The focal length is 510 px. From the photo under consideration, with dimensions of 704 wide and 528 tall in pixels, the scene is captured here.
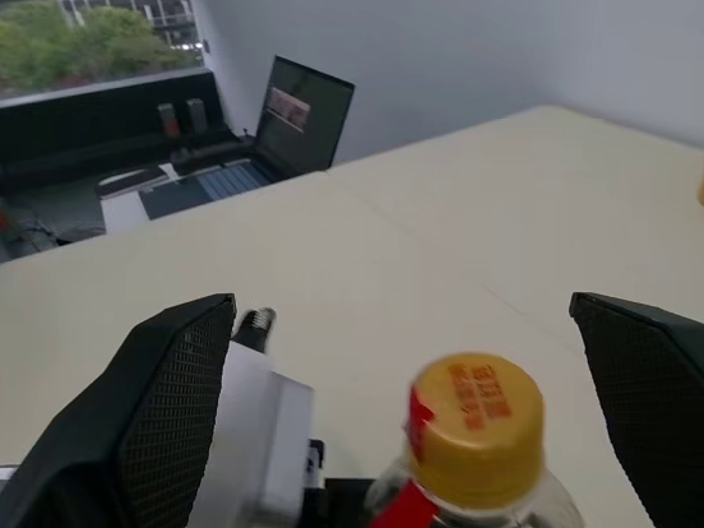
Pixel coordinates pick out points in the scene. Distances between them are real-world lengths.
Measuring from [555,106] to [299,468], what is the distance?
0.823m

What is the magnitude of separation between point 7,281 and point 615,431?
612 millimetres

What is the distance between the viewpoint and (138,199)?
2.961ft

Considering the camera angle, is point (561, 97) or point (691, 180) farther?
point (561, 97)

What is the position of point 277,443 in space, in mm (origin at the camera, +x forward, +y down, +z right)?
(131, 47, -19)

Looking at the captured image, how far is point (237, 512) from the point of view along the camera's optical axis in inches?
4.60

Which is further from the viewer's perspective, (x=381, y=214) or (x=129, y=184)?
(x=129, y=184)

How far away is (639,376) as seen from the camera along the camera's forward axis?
0.261 ft

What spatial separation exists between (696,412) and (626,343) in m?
0.018

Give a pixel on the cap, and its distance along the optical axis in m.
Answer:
(475, 412), 0.104 m

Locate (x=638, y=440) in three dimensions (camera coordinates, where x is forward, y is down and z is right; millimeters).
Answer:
(80, 28, 46)

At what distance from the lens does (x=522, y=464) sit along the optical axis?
102mm

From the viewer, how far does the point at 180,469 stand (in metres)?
0.073

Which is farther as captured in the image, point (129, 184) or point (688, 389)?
point (129, 184)

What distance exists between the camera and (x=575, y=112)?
2.577 feet

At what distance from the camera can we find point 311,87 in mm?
913

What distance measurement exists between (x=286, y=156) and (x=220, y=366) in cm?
90.3

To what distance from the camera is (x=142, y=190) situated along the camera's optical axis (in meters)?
0.923
